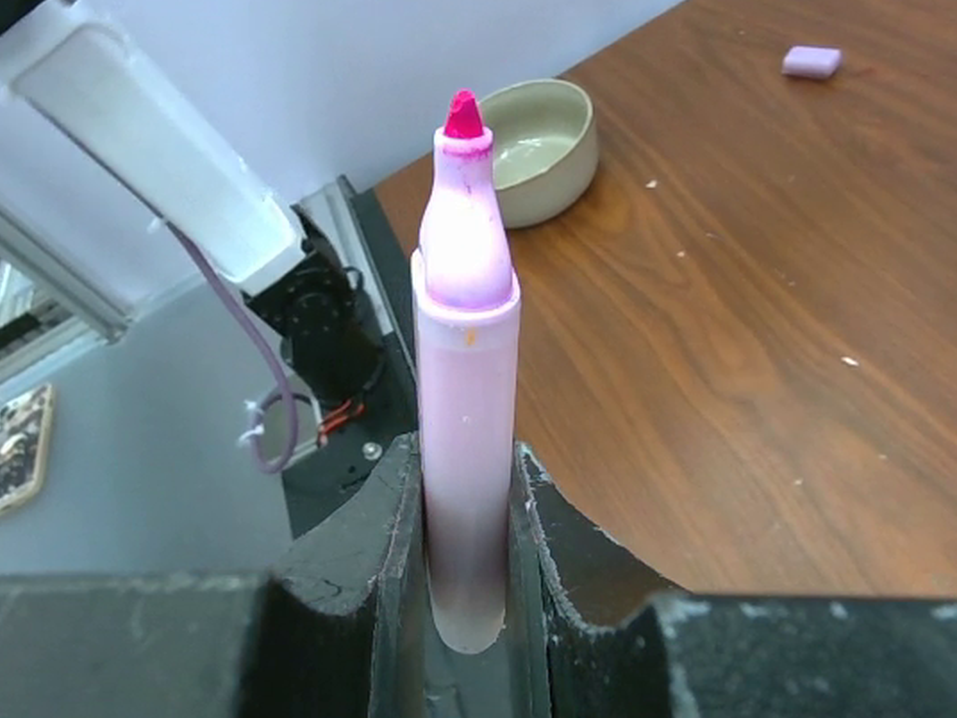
The span of the stubby pink marker at [466, 288] from edge to edge is 1.4cm.
